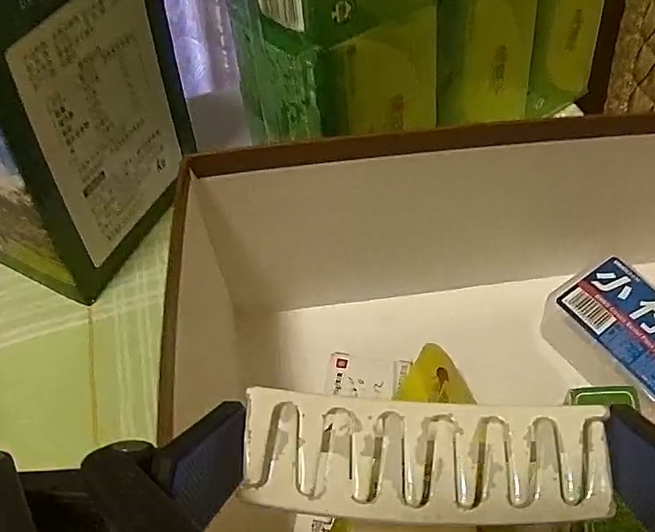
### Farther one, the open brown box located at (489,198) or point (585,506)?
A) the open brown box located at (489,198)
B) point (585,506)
A

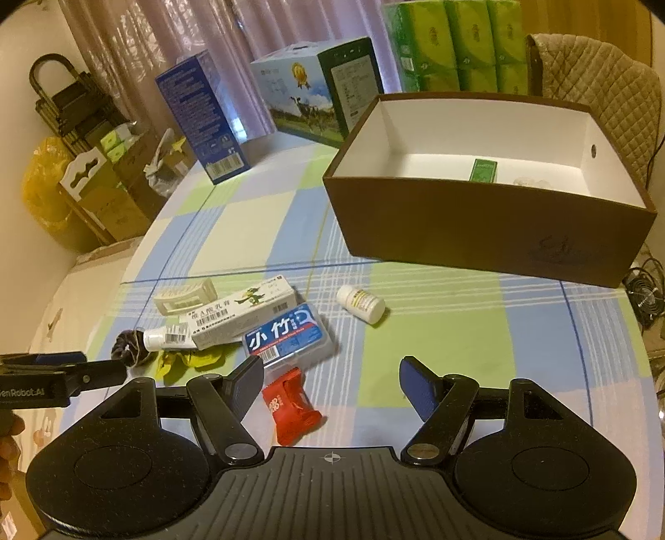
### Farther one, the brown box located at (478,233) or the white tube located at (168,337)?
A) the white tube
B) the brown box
A

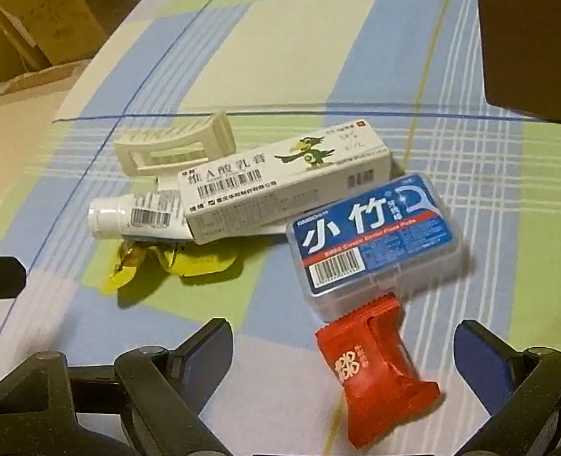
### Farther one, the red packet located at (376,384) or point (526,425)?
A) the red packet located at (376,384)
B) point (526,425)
A

